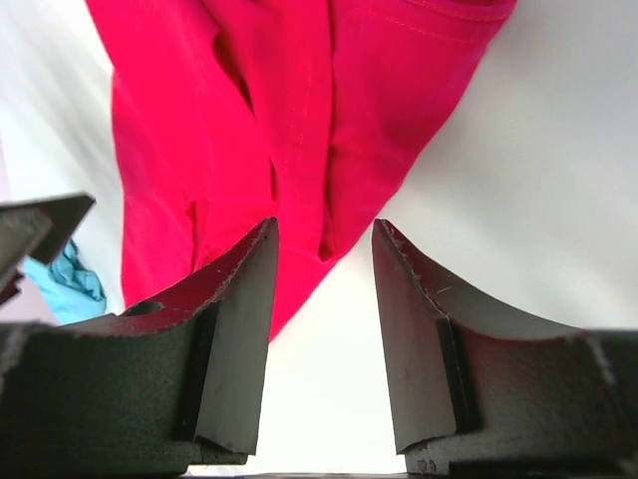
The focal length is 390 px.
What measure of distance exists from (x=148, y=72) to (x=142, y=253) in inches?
8.62

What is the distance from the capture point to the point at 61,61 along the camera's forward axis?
0.359 m

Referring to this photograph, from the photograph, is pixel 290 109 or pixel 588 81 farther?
pixel 290 109

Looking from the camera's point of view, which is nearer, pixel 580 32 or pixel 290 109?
pixel 580 32

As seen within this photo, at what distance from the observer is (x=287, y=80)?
7.46 inches

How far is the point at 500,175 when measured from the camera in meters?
0.166

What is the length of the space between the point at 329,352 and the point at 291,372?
61mm

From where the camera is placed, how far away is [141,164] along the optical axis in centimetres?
32.8

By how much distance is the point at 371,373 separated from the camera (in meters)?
0.272

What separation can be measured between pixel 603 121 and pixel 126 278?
0.478 meters

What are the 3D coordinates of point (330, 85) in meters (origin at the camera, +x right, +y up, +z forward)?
(0.003, 0.072, 0.178)

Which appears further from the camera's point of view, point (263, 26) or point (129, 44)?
point (129, 44)

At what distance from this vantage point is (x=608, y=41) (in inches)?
5.02

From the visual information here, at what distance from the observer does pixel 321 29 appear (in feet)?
0.560

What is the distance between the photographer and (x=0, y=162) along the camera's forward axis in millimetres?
680

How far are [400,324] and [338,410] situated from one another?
0.242 metres

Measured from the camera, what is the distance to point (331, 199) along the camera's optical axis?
21.2cm

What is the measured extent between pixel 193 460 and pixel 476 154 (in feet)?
0.503

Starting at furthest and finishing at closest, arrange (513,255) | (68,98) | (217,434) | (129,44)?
(68,98) > (129,44) > (513,255) > (217,434)

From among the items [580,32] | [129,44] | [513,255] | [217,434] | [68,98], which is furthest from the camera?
[68,98]

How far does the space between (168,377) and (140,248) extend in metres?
0.388

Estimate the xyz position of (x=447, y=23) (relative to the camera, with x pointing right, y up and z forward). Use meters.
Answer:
(0.043, 0.077, 0.136)

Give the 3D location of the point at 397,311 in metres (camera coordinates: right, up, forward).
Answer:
(0.020, -0.019, 0.105)
